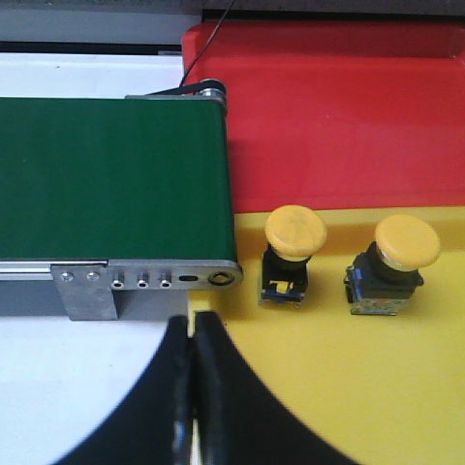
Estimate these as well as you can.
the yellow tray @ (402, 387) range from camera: 30.5 centimetres
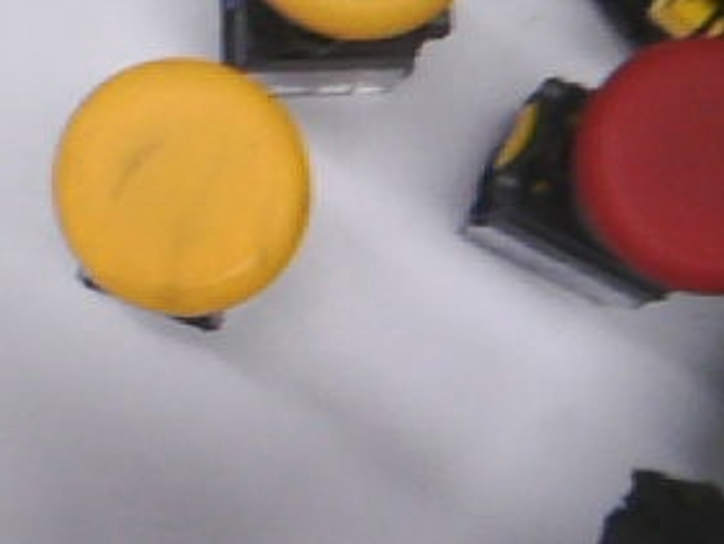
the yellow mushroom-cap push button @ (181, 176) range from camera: 18.1 centimetres
